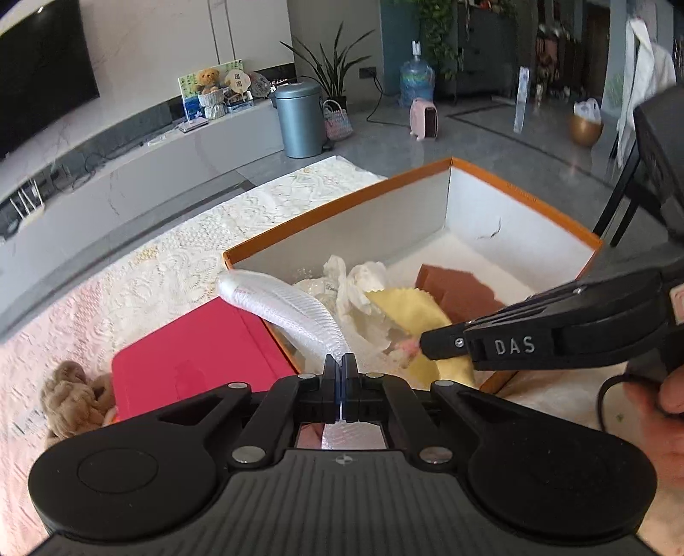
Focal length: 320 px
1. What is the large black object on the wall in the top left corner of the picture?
A TV screen
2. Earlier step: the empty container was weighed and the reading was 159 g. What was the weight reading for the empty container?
159 g
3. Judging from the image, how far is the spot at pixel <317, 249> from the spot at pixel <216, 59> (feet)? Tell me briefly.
5.7 ft or so.
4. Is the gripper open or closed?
Closed, or nearly so
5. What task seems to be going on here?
Moving soft items into or out of a box
